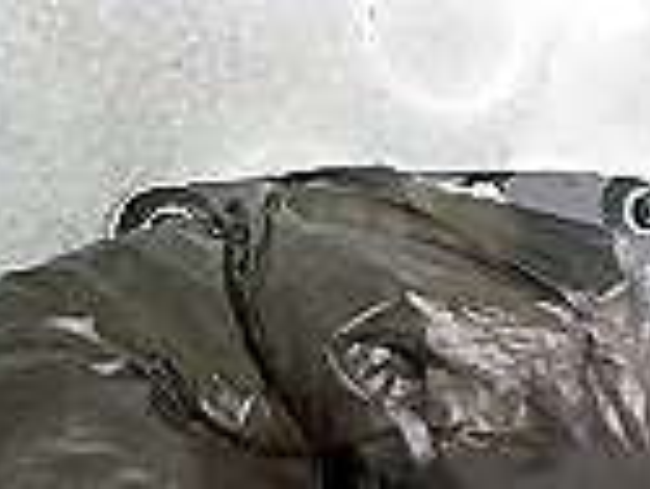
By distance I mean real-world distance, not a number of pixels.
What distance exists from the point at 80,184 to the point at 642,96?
1194 mm

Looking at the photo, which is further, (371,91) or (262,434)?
(371,91)

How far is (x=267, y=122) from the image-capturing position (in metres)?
0.824

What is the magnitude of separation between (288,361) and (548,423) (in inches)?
2.66

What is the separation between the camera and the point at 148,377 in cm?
11.4

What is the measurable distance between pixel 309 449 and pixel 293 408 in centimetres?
1.0

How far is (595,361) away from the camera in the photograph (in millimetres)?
136

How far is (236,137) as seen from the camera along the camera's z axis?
0.809 metres

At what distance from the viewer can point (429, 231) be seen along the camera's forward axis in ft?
0.503

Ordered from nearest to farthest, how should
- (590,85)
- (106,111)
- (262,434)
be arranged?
(262,434), (106,111), (590,85)

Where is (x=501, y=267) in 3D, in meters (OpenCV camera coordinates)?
(0.052, 0.007, 0.145)

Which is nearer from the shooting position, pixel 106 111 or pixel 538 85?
pixel 106 111

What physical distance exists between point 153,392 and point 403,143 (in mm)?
953

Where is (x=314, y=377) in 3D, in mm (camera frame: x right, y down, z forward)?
(-3, 32, 115)

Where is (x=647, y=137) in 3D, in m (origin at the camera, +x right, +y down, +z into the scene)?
(0.824, -0.275, 1.287)

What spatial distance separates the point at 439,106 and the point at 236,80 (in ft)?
1.578

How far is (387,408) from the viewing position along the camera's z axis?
0.364 feet

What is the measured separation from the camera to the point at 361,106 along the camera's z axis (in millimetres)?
954

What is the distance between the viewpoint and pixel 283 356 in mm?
120

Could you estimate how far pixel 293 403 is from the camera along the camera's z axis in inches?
4.60

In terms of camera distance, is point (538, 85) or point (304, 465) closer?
point (304, 465)

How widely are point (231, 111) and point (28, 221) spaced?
13.90 inches

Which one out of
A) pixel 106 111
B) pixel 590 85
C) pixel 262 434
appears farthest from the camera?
pixel 590 85
